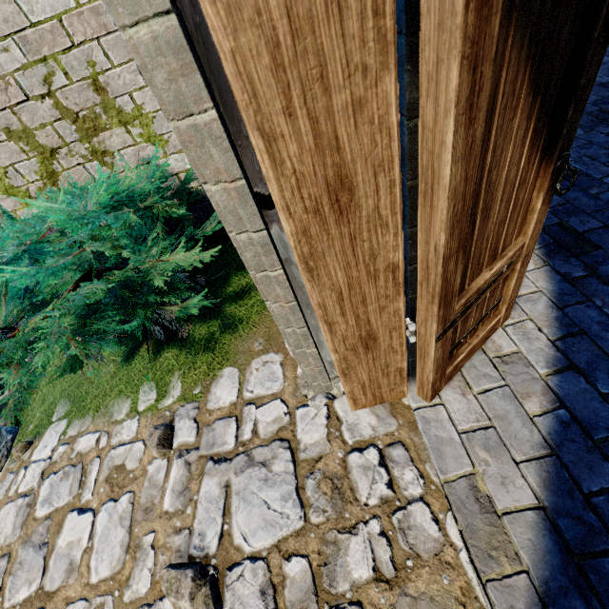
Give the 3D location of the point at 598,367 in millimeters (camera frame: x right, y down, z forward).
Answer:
(1615, 348, 1675)

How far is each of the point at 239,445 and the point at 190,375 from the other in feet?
2.67

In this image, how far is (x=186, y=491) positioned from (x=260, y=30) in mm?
2241

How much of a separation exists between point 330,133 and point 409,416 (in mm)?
1600

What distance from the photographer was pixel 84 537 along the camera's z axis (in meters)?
2.01

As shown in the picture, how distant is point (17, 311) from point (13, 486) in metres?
1.44

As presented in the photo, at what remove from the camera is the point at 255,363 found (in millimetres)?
2342

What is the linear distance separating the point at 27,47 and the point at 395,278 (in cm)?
345

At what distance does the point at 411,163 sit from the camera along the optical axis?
3.08 feet

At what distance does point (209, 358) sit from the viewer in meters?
2.53

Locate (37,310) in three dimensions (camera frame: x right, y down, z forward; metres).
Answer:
(-2.33, 0.05, 2.66)

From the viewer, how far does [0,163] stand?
2.94 meters

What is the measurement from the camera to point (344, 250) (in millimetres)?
1000

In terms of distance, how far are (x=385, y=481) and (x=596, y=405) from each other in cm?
114

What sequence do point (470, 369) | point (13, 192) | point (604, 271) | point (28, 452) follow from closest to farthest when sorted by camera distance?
1. point (470, 369)
2. point (604, 271)
3. point (28, 452)
4. point (13, 192)

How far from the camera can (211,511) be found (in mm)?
1761

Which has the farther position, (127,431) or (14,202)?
(14,202)

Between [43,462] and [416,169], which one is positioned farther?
[43,462]

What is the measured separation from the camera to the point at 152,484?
6.67ft

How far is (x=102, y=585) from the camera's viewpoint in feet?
5.82

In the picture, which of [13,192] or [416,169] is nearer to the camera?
[416,169]

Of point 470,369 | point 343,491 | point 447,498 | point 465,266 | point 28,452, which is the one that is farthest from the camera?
point 28,452

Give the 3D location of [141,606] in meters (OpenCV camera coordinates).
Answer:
(-0.87, 1.61, 1.62)
